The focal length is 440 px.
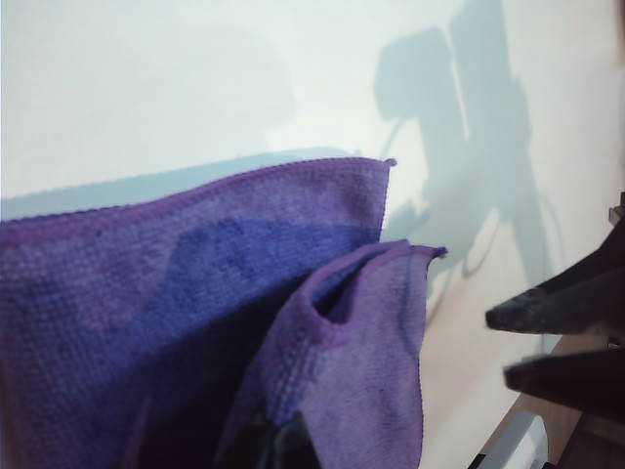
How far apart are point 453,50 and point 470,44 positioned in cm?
2.1

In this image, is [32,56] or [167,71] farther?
[167,71]

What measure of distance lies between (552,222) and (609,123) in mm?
203

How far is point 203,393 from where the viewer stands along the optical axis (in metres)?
0.140

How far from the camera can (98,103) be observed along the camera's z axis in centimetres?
11.7

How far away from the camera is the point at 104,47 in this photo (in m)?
0.117

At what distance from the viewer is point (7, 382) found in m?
0.112

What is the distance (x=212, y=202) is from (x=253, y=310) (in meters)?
0.040

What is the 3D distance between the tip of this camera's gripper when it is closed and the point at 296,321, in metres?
0.040

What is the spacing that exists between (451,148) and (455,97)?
0.028 meters

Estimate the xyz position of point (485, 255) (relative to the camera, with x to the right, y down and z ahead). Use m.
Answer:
(0.116, 0.014, 0.313)

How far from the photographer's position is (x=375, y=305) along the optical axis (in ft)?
0.653

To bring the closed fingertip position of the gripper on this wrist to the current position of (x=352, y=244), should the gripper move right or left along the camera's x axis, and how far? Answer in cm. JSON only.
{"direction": "right", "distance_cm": 2.3}

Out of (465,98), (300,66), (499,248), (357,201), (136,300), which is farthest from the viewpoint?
(499,248)

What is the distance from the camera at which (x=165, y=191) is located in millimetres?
134

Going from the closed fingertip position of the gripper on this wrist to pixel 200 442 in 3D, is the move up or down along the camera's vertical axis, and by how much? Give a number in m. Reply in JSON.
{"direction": "down", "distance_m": 0.026}

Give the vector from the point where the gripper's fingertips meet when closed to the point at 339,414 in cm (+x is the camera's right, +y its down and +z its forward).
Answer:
(1.7, 3.8, 9.4)

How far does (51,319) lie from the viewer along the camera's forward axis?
0.112m

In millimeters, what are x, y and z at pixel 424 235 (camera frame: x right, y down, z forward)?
(58, 0, 248)

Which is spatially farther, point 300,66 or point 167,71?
point 300,66

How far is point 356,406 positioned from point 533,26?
0.958 feet

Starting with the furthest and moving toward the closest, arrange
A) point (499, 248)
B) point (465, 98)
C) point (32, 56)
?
point (499, 248)
point (465, 98)
point (32, 56)

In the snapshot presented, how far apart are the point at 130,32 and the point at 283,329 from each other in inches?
3.67

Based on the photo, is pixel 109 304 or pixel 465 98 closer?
pixel 109 304

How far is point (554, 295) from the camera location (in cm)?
19.5

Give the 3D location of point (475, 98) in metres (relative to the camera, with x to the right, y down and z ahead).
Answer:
(0.094, -0.083, 0.270)

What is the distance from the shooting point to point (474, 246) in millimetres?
297
